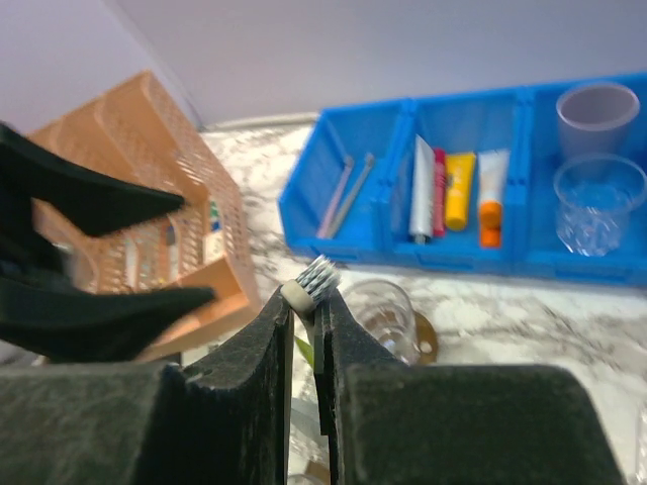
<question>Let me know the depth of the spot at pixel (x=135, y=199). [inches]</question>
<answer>roughly 10.7 inches</answer>
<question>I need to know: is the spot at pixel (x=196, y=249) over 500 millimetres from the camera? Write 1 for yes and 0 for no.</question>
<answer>1</answer>
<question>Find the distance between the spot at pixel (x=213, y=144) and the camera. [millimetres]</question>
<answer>roughly 947 millimetres</answer>
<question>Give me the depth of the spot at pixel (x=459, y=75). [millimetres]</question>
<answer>roughly 671 millimetres</answer>
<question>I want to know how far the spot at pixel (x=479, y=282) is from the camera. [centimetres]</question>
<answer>roughly 50.0 centimetres</answer>
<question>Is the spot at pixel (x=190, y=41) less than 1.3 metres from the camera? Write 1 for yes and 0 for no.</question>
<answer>1</answer>
